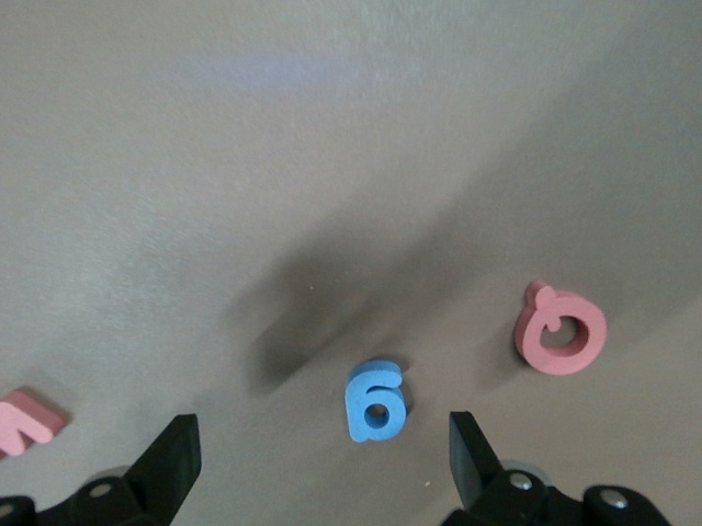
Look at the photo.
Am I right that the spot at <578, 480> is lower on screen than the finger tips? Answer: yes
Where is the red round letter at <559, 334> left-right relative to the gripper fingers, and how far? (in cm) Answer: 9.3 cm to the right
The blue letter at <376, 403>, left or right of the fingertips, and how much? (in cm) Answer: 2.1 cm to the right
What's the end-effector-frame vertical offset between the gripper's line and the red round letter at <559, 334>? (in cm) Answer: 3.1 cm up
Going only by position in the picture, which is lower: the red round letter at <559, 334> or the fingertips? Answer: the fingertips
